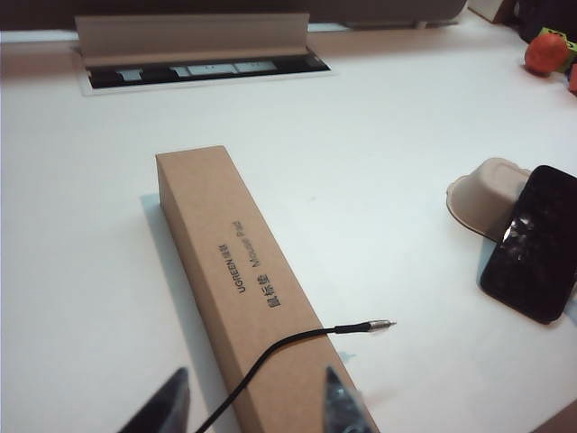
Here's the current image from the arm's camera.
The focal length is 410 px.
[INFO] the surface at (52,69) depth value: 57 centimetres.
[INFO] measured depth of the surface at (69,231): 39 centimetres.
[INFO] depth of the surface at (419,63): 80 centimetres.
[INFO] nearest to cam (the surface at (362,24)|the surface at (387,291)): The surface at (387,291).
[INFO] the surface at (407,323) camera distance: 39 centimetres.
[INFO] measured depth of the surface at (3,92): 51 centimetres.
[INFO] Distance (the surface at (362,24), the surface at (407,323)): 69 centimetres.
